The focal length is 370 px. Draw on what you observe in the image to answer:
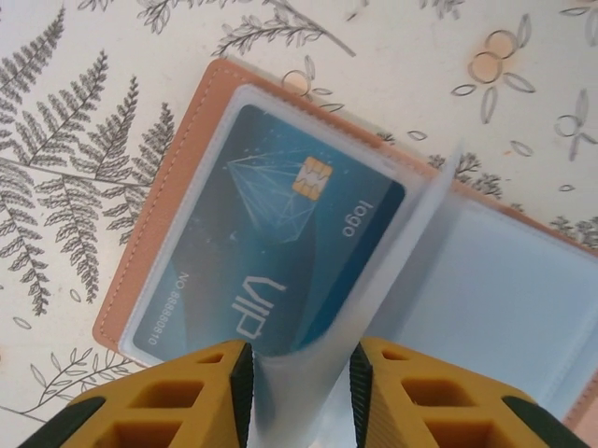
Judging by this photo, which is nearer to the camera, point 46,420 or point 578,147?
point 578,147

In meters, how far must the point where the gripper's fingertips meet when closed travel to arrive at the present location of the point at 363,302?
0.029

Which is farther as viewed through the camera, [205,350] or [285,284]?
[285,284]

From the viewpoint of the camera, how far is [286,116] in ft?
0.357

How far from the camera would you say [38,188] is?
12.4 centimetres

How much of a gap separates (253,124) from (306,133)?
0.052 feet

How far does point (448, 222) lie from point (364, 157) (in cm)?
3.3

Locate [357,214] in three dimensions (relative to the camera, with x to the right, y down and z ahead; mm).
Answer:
(17, -3, 110)

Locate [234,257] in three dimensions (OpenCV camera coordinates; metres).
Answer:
(-0.021, 0.011, 0.115)

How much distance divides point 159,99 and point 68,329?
87 mm

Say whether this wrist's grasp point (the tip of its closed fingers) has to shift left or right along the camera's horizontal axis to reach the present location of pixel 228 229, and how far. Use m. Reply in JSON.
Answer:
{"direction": "left", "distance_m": 0.023}

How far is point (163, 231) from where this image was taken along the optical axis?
0.123 m

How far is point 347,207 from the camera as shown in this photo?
0.110 m

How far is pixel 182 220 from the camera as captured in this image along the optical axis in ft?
0.381

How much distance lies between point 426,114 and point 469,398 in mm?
84

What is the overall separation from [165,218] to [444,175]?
0.301 ft

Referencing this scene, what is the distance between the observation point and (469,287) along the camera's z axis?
4.57 inches

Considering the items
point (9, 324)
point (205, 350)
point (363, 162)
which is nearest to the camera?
point (205, 350)

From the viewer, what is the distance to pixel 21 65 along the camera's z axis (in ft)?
0.391

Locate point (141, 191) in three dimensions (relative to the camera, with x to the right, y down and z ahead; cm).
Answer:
(-5.3, -1.1, 12.3)

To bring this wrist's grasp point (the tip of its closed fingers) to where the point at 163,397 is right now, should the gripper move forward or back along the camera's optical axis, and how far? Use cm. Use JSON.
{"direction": "back", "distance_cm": 2.2}

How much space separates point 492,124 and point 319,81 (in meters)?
0.056

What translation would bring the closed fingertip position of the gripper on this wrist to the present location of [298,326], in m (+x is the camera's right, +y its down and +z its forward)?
(-0.001, -0.002, 0.022)

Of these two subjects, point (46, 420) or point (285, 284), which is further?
point (46, 420)

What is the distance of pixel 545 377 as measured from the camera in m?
0.121

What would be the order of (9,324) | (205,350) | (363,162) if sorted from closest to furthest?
(205,350)
(363,162)
(9,324)

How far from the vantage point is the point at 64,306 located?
0.424ft
